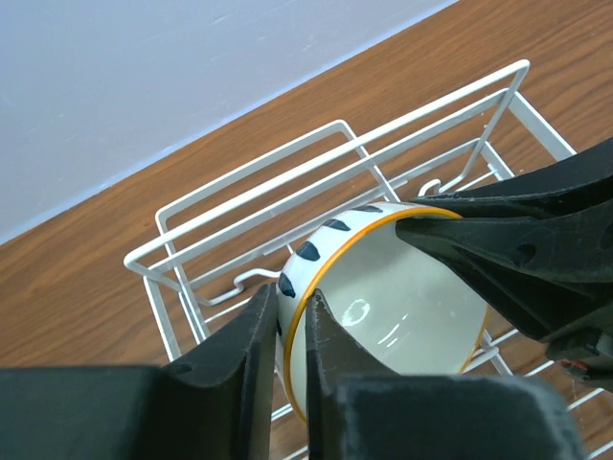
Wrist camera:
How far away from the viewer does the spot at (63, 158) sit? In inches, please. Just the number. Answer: 12.8
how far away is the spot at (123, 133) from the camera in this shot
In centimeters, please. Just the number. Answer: 33.6
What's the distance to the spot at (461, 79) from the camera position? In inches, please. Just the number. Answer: 14.8
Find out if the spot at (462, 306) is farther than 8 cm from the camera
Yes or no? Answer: yes
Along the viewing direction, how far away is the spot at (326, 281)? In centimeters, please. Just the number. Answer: 18.2
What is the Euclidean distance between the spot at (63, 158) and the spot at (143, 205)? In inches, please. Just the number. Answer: 3.0
